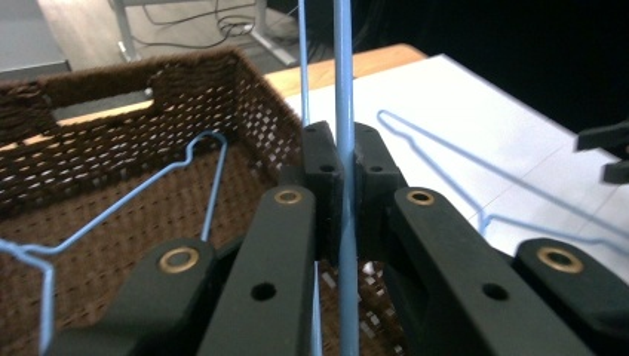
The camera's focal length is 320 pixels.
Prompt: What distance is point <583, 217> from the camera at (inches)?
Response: Estimated at 16.6 in.

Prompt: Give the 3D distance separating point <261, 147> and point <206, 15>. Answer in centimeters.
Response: That's roughly 208.8 cm.

